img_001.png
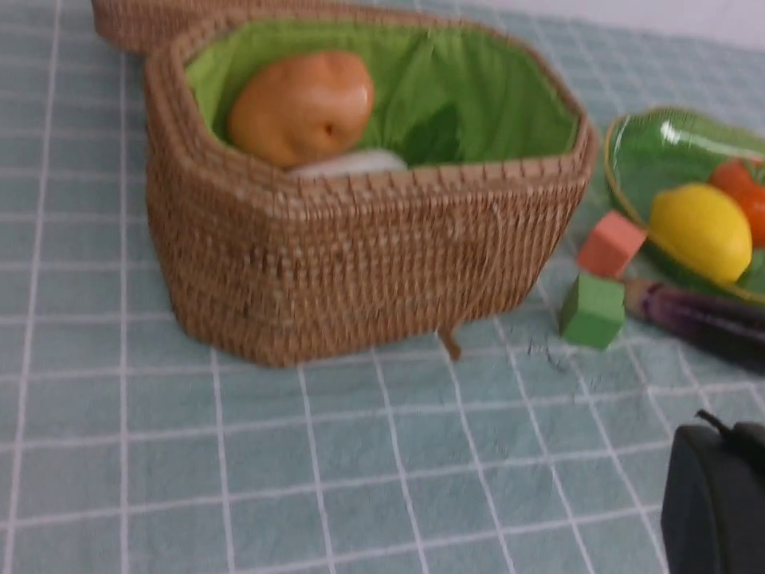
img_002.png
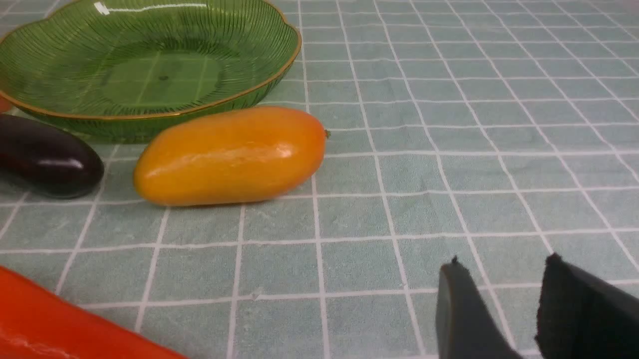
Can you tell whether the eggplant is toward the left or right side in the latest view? Left
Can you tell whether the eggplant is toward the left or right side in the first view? Right
